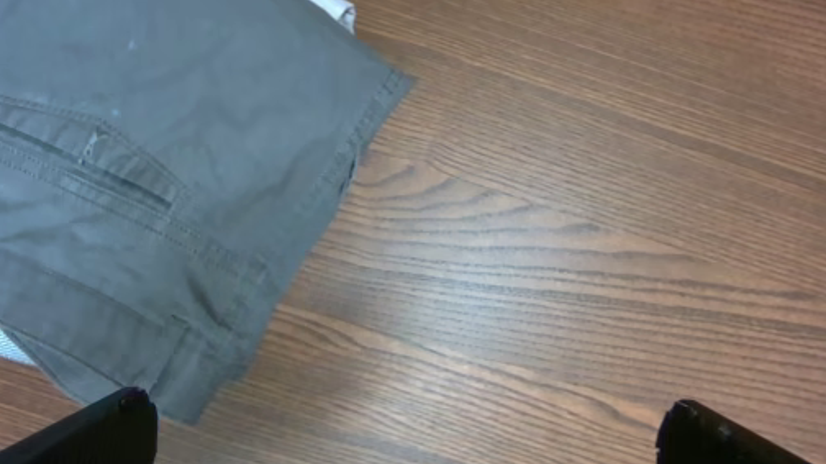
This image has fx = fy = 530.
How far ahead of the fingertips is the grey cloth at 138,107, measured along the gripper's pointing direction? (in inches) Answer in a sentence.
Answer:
Ignoring sideways offset, the grey cloth at 138,107 is ahead of the fingertips along the approach axis by 9.4 inches.
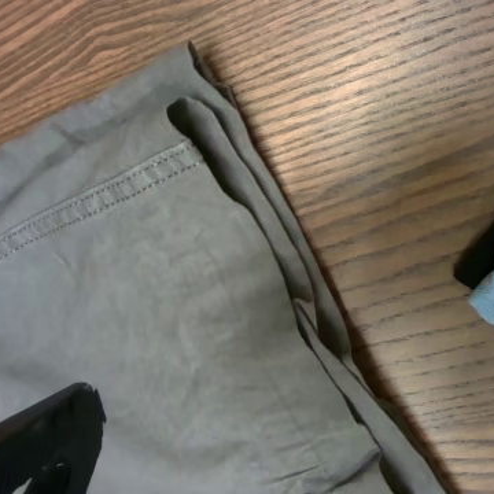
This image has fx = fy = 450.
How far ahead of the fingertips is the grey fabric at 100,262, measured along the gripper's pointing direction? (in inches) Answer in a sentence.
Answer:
Ignoring sideways offset, the grey fabric at 100,262 is ahead of the fingertips along the approach axis by 4.8 inches.
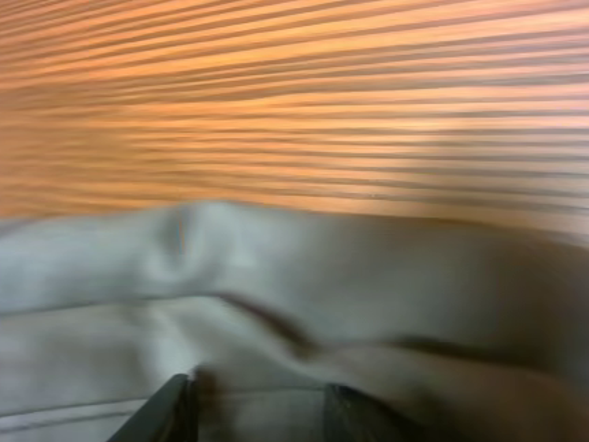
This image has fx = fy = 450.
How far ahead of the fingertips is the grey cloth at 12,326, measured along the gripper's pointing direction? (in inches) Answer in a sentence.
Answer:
Ignoring sideways offset, the grey cloth at 12,326 is ahead of the fingertips along the approach axis by 1.8 inches.
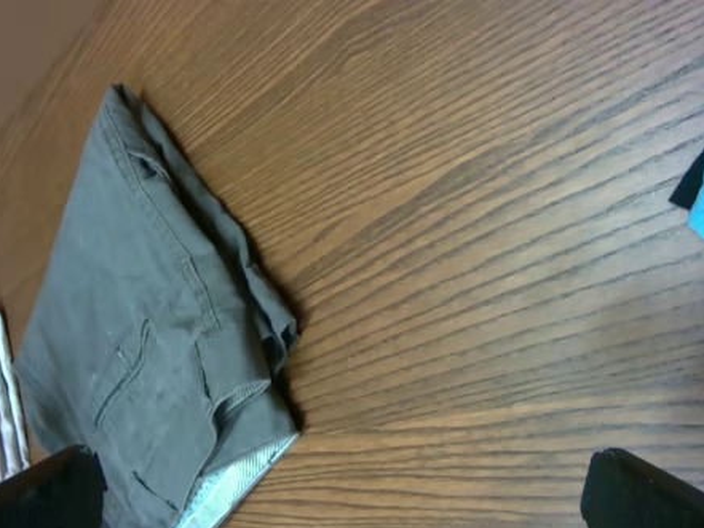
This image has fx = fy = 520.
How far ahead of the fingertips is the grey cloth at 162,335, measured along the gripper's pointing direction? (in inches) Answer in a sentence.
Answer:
Ignoring sideways offset, the grey cloth at 162,335 is ahead of the fingertips along the approach axis by 10.0 inches.
